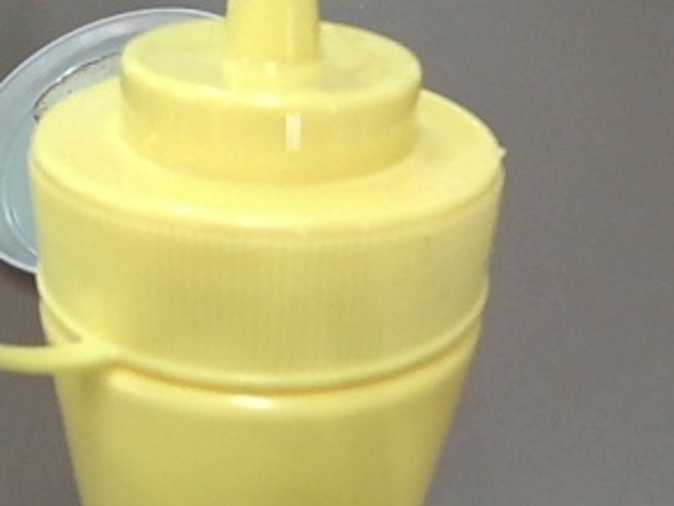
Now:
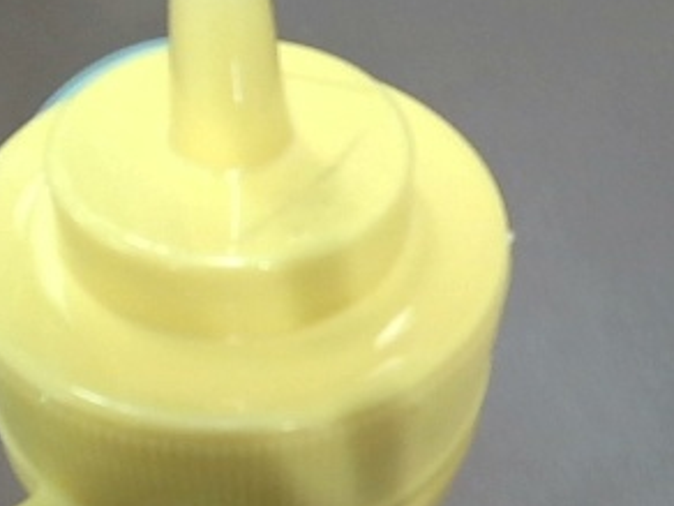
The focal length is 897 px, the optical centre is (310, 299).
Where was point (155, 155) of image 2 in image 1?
moved
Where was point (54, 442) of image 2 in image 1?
moved
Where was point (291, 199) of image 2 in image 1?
moved
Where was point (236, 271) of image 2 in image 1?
moved
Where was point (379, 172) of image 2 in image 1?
moved
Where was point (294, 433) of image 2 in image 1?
moved
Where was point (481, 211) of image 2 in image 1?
moved
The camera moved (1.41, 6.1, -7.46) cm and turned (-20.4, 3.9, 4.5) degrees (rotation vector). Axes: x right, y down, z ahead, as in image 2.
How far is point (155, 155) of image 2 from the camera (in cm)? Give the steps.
In image 1: it moved, so can't triangulate
Depth ≈ 9.1 cm
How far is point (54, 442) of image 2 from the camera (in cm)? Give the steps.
In image 1: it moved, so can't triangulate
Depth ≈ 8.5 cm
